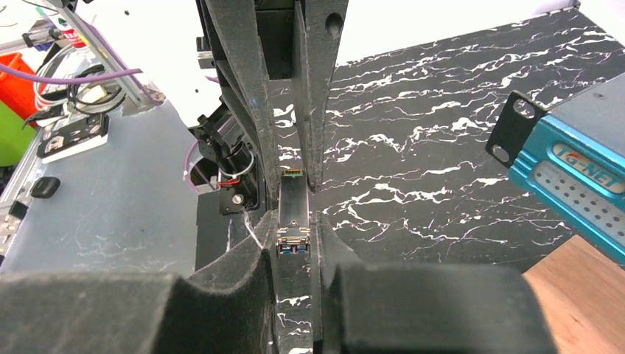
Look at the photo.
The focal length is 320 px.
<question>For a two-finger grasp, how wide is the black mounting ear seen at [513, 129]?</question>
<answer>Roughly 0.018 m.</answer>
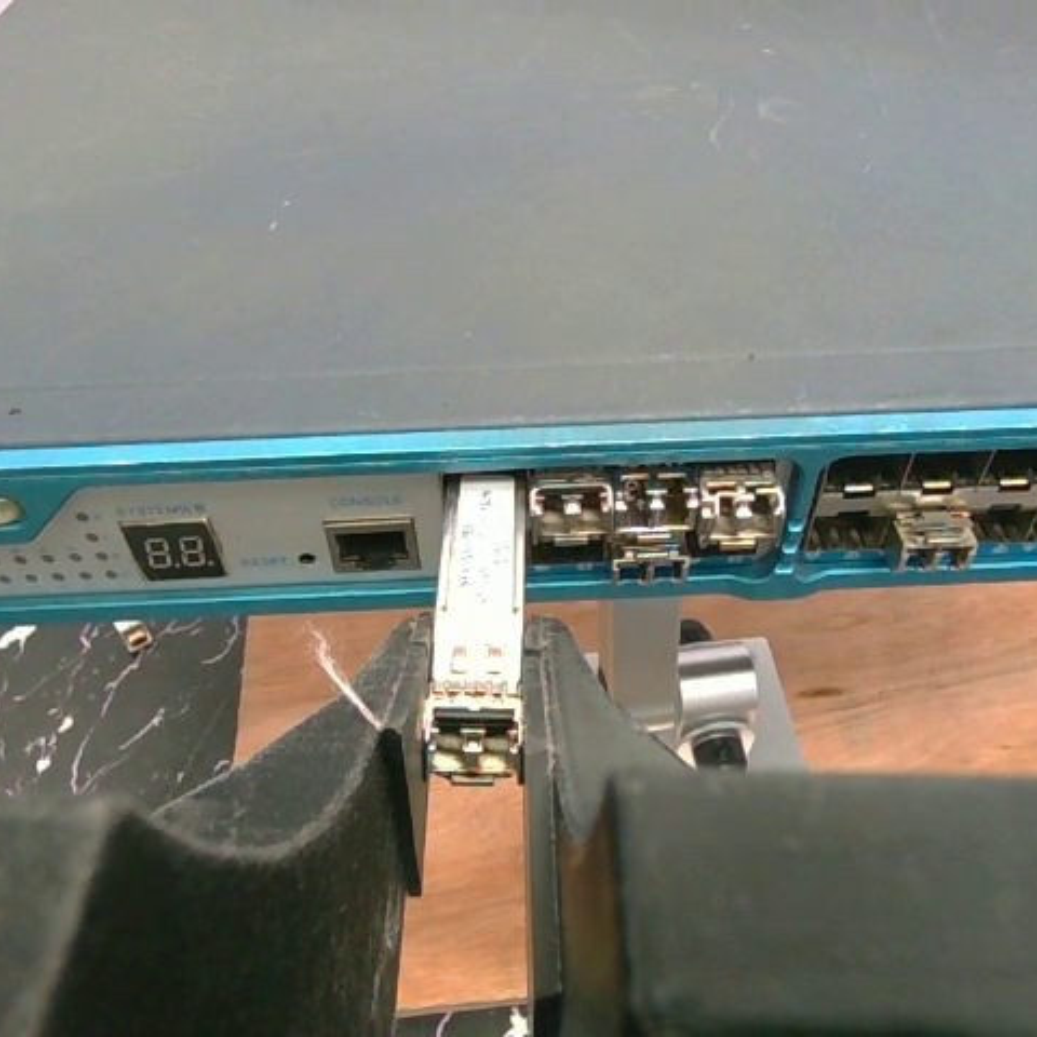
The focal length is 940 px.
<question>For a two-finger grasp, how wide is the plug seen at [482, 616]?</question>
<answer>Roughly 0.013 m.</answer>
